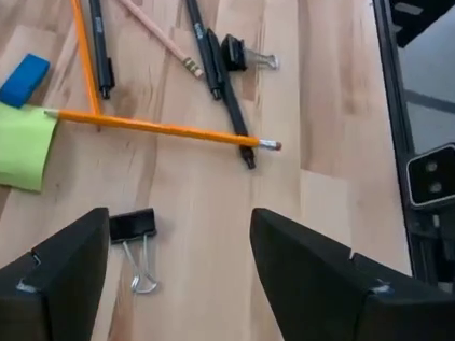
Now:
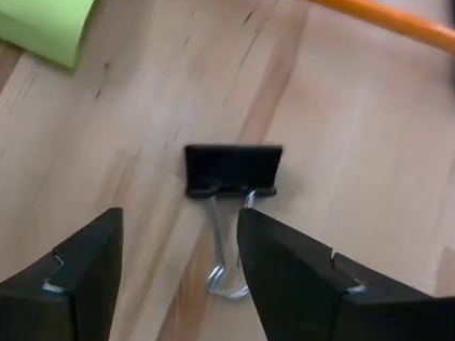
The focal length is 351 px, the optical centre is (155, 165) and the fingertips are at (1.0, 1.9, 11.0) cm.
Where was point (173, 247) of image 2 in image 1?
[108, 273]
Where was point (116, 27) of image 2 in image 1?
[59, 163]
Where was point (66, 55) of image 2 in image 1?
[36, 184]
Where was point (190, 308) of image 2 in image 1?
[125, 304]
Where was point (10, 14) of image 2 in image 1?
[4, 172]
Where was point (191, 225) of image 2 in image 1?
[117, 259]
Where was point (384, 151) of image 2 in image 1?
[212, 199]
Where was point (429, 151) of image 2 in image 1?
[235, 193]
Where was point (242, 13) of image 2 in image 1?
[124, 143]
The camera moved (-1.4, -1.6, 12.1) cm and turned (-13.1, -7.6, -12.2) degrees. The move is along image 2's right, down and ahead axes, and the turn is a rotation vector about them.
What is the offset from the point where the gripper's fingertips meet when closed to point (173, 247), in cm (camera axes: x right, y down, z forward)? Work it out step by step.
In image 1: (108, 273)
Lens distortion: small
With the camera's turn undone = (108, 273) rotated by (13.1, 7.6, 12.2) degrees = (143, 183)
Shift in y = 183 - 247 = -64 px
Pixels from centre = 183 - 165 = 18 px
Depth = (focal length · move down - pixels from centre · move ahead) / shift = (351 · (-1.6) - 18 · 12.1) / (-64) = (-561.6 - 217.8) / (-64) = -779.4 / (-64) = 12.2 cm
Right of the camera = (x - centre x) · depth / focal length = (173 - 155) · 12.2 / 351 = 0.6 cm
Down from the camera = (y - centre y) · depth / focal length = (247 - 165) · 12.2 / 351 = 2.9 cm
Offset = (right, down, depth) - fingertips = (0.6, 2.9, 12.2) - (1.0, 1.9, 11.0) = (-0.4, 1.0, 1.2) cm
Between the fingers? maybe
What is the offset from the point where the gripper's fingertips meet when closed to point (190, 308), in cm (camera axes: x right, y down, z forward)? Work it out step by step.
In image 1: (125, 304)
Lens distortion: small
With the camera's turn undone = (125, 304) rotated by (13.1, 7.6, 12.2) degrees = (153, 213)
Shift in y = 213 - 308 = -95 px
Pixels from centre = 213 - 165 = 48 px
Depth = (focal length · move down - pixels from centre · move ahead) / shift = (351 · (-1.6) - 48 · 12.1) / (-95) = (-561.6 - 580.8) / (-95) = -1142.4 / (-95) = 12.0 cm
Right of the camera = (x - centre x) · depth / focal length = (190 - 155) · 12.0 / 351 = 1.2 cm
Down from the camera = (y - centre y) · depth / focal length = (308 - 165) · 12.0 / 351 = 4.9 cm
Offset = (right, down, depth) - fingertips = (1.2, 4.9, 12.0) - (1.0, 1.9, 11.0) = (0.2, 3.0, 1.0) cm
Between the fingers? no
